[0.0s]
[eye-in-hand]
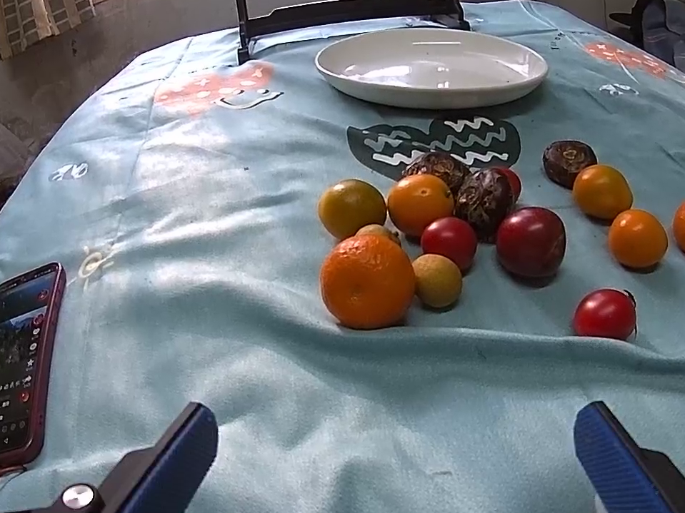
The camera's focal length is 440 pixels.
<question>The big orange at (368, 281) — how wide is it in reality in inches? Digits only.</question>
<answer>1.8</answer>
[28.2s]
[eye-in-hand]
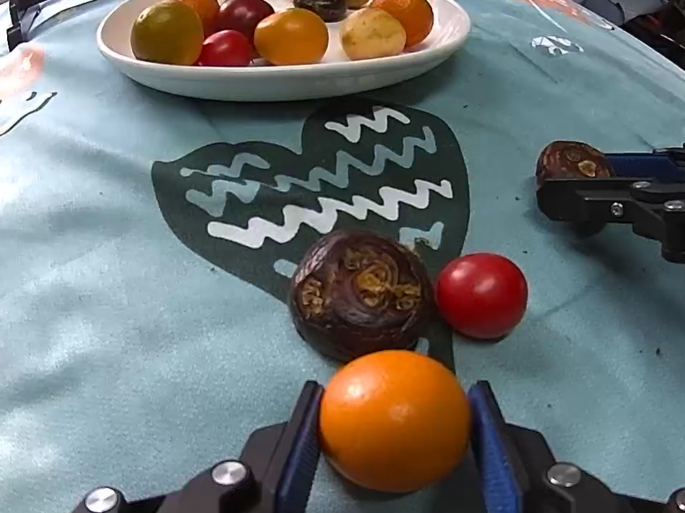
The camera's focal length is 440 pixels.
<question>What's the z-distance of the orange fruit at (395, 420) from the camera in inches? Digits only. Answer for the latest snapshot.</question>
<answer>3.7</answer>
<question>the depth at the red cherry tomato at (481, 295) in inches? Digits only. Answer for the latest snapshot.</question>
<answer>5.4</answer>
